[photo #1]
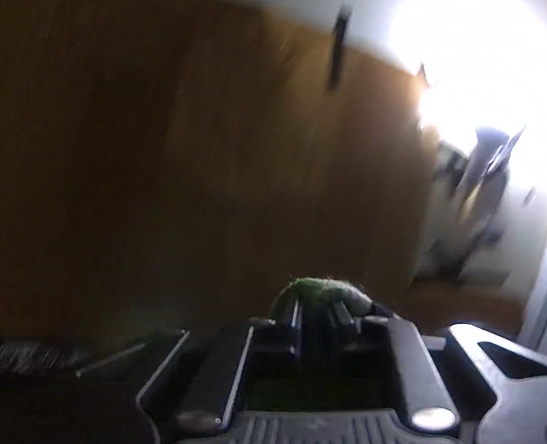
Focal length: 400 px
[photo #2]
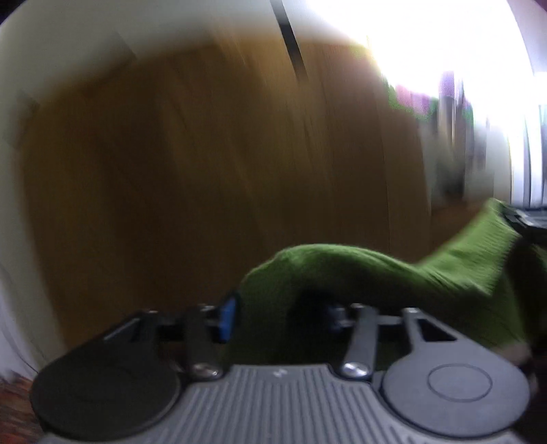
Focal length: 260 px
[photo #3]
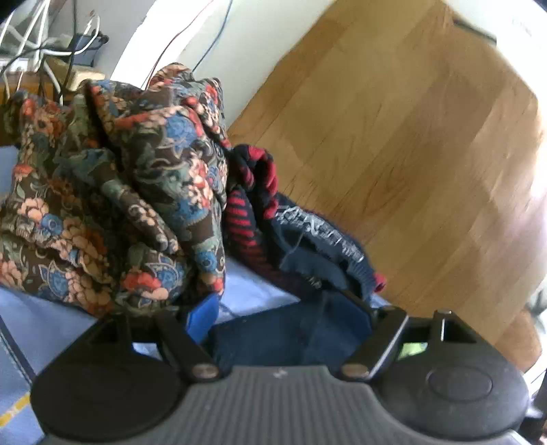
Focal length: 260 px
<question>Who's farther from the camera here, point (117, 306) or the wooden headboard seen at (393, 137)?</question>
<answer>the wooden headboard seen at (393, 137)</answer>
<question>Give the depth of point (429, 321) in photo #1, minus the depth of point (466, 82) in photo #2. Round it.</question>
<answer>32 cm</answer>
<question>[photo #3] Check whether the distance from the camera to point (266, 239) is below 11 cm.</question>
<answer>no</answer>
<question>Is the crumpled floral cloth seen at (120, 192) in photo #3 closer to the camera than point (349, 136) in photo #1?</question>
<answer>yes</answer>
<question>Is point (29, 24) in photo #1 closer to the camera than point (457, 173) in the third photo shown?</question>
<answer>no</answer>
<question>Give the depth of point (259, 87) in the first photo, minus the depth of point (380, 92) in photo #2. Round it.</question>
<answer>20 cm</answer>
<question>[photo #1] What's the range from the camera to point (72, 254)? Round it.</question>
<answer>54 cm</answer>
